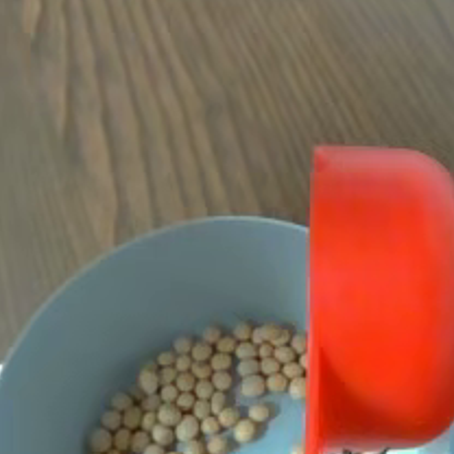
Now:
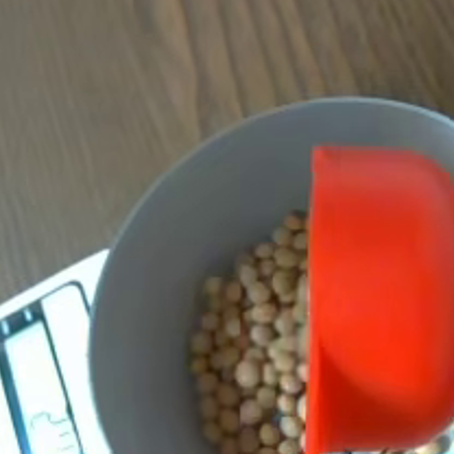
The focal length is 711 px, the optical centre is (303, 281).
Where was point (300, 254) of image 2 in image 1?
[198, 362]
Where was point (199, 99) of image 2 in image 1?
[118, 225]
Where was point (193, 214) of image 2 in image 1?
[98, 319]
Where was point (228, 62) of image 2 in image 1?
[147, 194]
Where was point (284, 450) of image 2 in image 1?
out of view
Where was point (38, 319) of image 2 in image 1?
out of view
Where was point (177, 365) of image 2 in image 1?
out of view
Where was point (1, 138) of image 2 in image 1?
out of view
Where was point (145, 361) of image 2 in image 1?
out of view
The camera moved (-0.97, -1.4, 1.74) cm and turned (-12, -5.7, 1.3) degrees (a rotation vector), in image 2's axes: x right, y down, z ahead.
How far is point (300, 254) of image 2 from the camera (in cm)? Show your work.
In image 1: (198, 362)
Lens distortion: small
Without the rotation = (198, 362) rotated by (12, 5.7, -1.3) degrees = (270, 214)
Shift in y = 214 - 254 = -40 px
Pixels from centre = 214 - 281 = -67 px
Depth = (focal length · move down - pixels from centre · move ahead) / shift = (711 · (-1.4) - (-67) · 1.74) / (-40) = (-995.4 - (-116.58)) / (-40) = -878.82 / (-40) = 22.0 cm
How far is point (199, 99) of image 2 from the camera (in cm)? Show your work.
In image 1: (118, 225)
Lens distortion: small
Without the rotation = (118, 225) rotated by (12, 5.7, -1.3) degrees = (184, 77)
Shift in y = 77 - 99 = -22 px
Pixels from centre = 77 - 281 = -204 px
Depth = (focal length · move down - pixels from centre · move ahead) / shift = (711 · (-1.4) - (-204) · 1.74) / (-22) = (-995.4 - (-354.96)) / (-22) = -640.44 / (-22) = 29.1 cm
